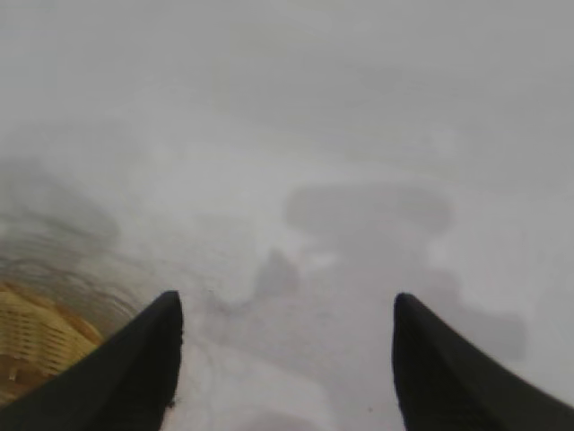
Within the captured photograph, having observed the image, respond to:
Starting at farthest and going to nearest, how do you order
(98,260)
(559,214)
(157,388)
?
(98,260) > (559,214) > (157,388)

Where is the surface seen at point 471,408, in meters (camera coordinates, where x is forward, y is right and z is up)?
(0.076, 0.030, -0.033)

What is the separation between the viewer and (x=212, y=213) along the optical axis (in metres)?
0.287

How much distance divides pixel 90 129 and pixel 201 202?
0.095 m

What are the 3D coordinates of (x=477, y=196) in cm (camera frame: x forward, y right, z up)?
(26.0, 10.6, 0.5)

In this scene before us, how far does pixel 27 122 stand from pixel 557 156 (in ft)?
1.104

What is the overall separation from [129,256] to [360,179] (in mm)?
152

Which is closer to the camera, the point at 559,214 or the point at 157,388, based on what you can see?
the point at 157,388

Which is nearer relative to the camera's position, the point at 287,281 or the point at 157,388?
the point at 157,388

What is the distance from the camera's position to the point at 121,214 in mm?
298

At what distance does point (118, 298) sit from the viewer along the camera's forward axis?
0.950 feet

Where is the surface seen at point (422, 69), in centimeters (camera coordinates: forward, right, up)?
(27.7, 7.9, 8.1)

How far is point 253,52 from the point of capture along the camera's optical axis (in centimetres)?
29.8

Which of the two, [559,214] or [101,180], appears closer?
[559,214]

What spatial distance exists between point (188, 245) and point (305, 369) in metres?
0.102

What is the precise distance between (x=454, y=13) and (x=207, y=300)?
0.227m

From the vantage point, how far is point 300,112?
287 millimetres

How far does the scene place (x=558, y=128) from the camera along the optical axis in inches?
10.14

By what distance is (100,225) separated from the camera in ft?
0.982

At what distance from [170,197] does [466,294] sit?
185 mm

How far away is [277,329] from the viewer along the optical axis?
0.884 feet

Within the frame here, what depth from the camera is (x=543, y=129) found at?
259mm

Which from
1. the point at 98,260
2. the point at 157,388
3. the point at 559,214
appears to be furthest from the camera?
the point at 98,260
